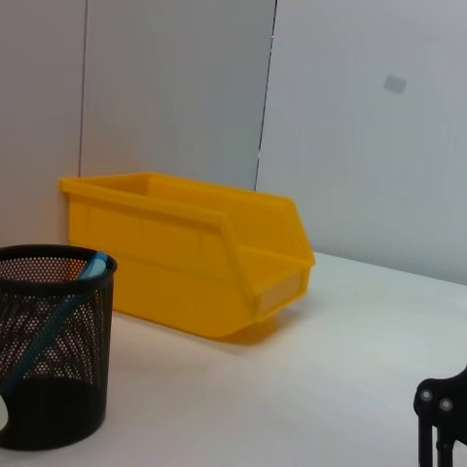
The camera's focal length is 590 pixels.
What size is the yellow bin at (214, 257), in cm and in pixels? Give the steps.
Physical size ~ 23.5 cm
Opposite edges: (69, 233), (307, 278)
Size in pixels = sqrt((307 - 69)**2 + (278 - 233)**2) = 242 px
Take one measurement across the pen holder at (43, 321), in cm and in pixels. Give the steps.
Physical size ~ 12.8 cm
Opposite edges: (43, 245), (43, 449)
Size in pixels = 449 - 245 = 204 px
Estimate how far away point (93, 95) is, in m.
0.579
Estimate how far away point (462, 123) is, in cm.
82.7
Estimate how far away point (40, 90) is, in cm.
51.7
